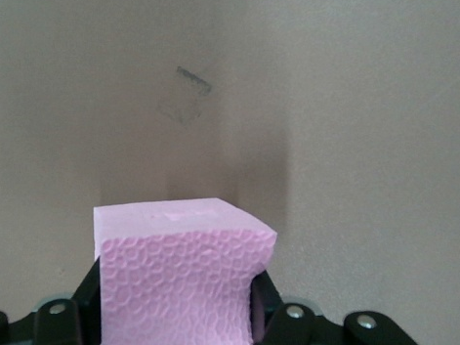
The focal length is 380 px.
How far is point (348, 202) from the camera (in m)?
0.185
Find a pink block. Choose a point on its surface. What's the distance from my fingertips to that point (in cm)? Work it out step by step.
Where the fingertips would meet: at (180, 289), depth ≈ 16.4 cm
Pink block: at (180, 261), depth ≈ 13.0 cm
Forward = object depth - fingertip depth = 13.0 - 16.4 = -3.4 cm
Right of the fingertips ≈ 0.2 cm
Down from the fingertips ≈ -2.3 cm
Total distance = √(forward² + right² + down²) = √((-3.4)² + 0.2² + (-2.3)²) = 4.1 cm
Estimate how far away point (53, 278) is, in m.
0.197
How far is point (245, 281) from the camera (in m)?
0.137
